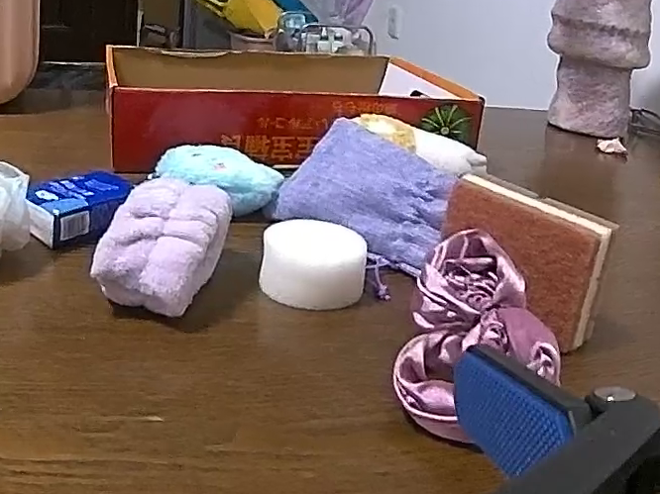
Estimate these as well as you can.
Operator: A point one quarter of the way from the white round sponge @ (314, 265) toward the pink sponge block @ (161, 247) lies on which side of the white round sponge @ (314, 265), right or left?
Robot: Left.
Operator: To make the white round sponge @ (314, 265) bump the pink sponge block @ (161, 247) by a sideways shove, should the shove go leftward or rightward, as the camera sees it?
Robot: Leftward.
